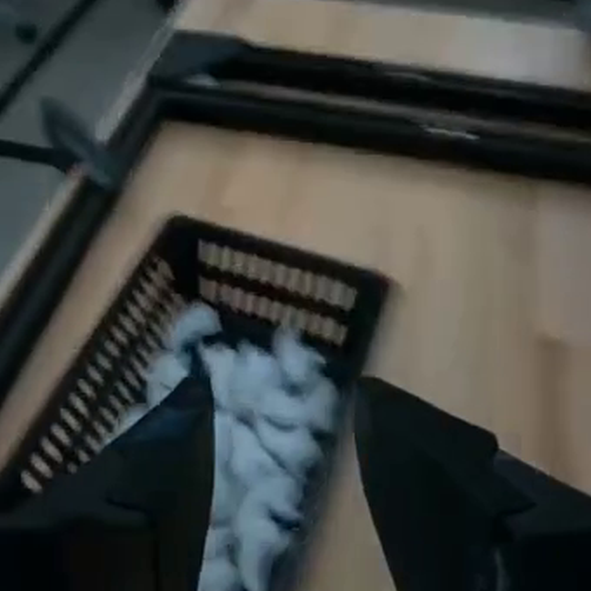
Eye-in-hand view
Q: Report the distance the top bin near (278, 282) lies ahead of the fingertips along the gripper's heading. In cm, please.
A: 16.2
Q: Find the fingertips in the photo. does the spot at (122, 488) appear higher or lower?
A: lower
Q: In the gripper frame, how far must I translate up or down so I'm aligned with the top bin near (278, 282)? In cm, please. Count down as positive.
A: 2.6
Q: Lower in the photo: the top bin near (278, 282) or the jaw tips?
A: the jaw tips
